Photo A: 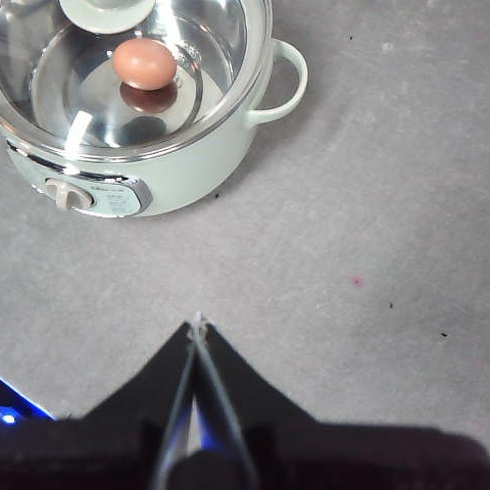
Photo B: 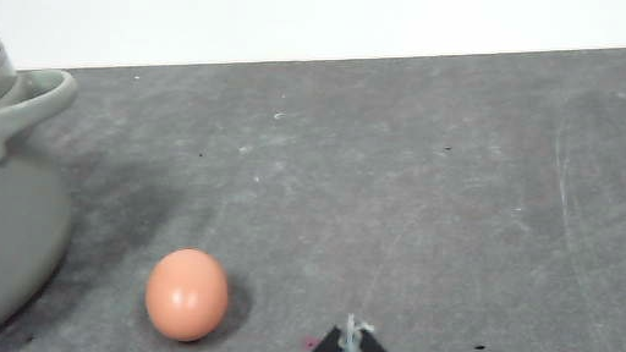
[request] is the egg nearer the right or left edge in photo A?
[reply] Left.
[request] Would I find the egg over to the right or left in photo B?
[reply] Left.
